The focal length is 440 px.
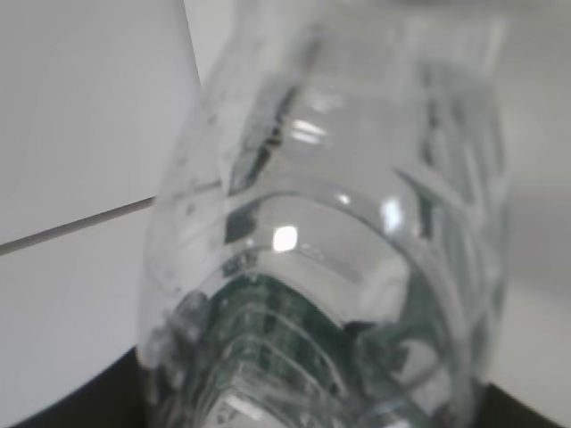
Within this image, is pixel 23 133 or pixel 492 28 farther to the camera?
pixel 23 133

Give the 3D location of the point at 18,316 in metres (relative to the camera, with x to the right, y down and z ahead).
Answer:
(-0.209, 0.092, 0.346)

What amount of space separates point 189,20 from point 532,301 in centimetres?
33.6

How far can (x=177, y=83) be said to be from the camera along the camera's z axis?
0.398 m

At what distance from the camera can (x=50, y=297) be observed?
359 mm

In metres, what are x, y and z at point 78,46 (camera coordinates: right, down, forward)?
(-0.162, -0.119, 0.345)

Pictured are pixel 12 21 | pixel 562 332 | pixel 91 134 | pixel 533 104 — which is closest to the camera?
pixel 533 104

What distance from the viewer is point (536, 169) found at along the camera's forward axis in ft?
0.640

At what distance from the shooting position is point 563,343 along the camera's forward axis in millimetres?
209

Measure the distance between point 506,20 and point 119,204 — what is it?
1.036ft

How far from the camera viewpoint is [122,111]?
1.219 feet

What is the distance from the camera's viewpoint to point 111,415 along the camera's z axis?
67mm

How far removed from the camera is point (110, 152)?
14.54 inches

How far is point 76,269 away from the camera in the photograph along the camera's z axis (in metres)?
0.368

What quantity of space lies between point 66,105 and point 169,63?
9.5 cm

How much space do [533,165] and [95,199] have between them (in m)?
0.319
